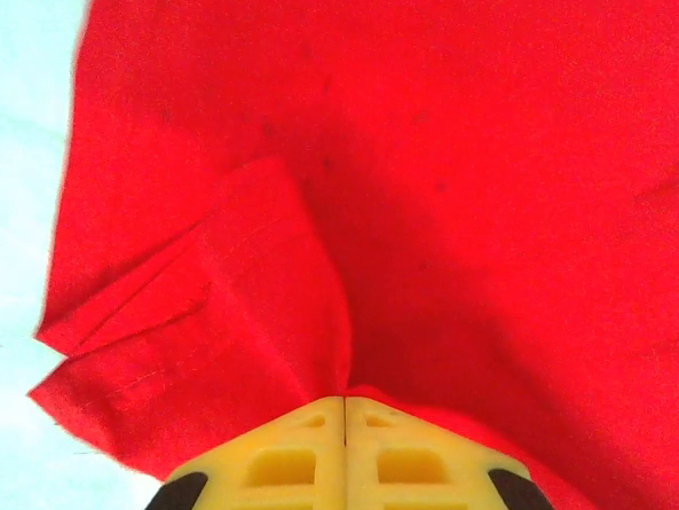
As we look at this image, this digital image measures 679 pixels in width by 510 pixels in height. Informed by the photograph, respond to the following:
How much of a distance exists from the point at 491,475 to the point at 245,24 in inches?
5.71

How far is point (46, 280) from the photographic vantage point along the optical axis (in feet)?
0.52

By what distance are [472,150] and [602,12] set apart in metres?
0.06

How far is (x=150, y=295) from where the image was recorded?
0.511ft

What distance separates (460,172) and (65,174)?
13.5cm

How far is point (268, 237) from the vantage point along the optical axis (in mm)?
151

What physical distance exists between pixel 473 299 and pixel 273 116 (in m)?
0.09

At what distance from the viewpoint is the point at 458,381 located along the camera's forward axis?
0.519 feet

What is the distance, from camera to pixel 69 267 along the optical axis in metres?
0.16

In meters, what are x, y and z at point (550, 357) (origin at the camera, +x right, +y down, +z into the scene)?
(0.073, 0.035, 0.154)

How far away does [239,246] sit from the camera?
5.90 inches

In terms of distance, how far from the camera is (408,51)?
146 mm

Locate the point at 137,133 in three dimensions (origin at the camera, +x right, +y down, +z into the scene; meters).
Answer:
(-0.068, -0.041, 0.151)

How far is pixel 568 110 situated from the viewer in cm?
14.8

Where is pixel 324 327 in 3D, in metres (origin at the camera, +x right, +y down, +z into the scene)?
(-0.005, 0.024, 0.152)

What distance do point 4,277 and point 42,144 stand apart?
0.05 metres

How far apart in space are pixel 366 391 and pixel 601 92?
0.414ft

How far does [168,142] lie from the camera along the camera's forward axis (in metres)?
0.15
